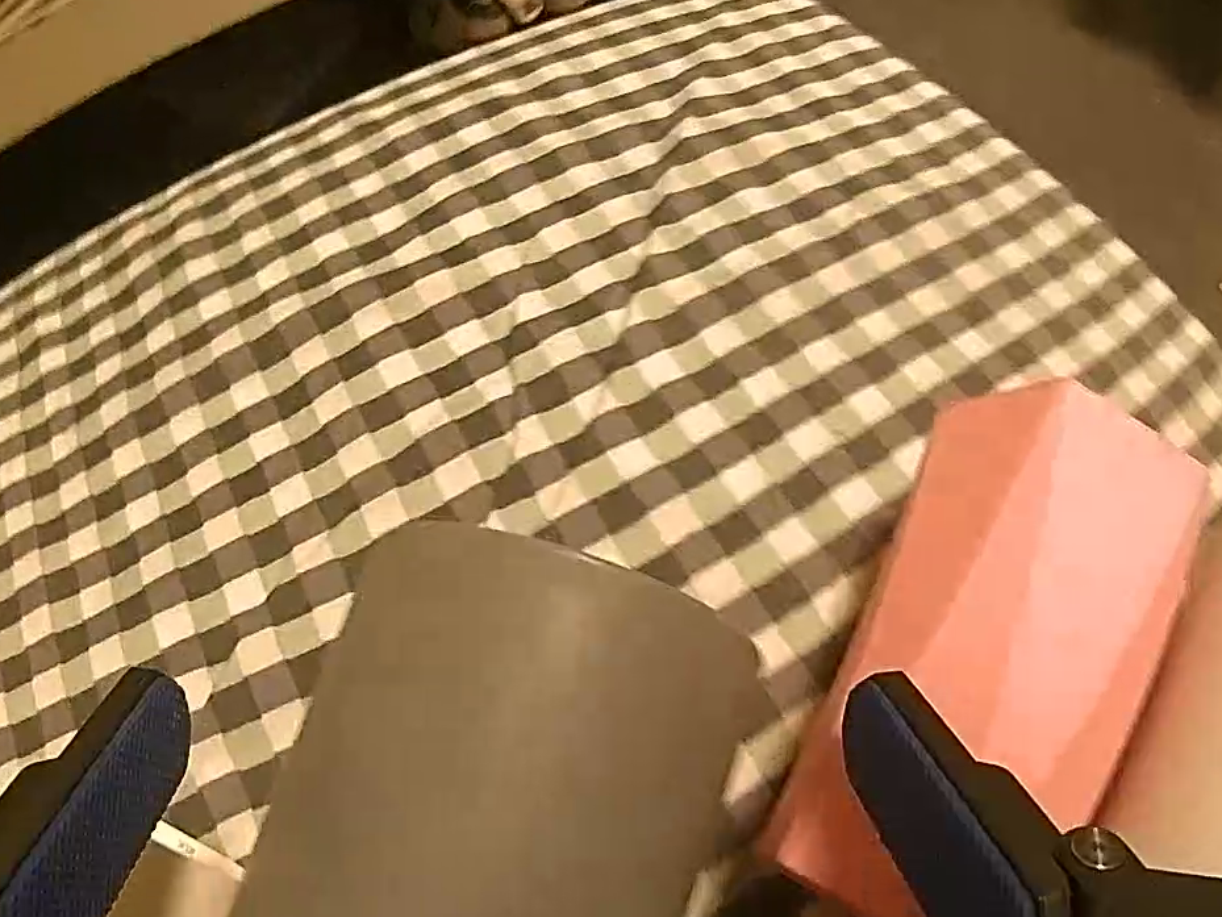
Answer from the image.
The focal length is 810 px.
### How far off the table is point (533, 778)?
It's 63 millimetres up.

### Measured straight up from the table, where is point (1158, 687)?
Its height is 52 millimetres.

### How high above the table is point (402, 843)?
Its height is 64 millimetres.

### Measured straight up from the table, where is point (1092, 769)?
It's 54 millimetres up.

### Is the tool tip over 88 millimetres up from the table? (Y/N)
N

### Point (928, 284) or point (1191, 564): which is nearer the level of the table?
Point (928, 284) is lower.

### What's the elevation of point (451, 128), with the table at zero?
Its height is 0 millimetres.

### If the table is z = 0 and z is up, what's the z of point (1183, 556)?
Its height is 59 millimetres.

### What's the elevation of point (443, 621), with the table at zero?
It's 65 millimetres up.

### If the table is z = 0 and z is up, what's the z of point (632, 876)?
It's 54 millimetres up.

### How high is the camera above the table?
The camera is at 168 millimetres.

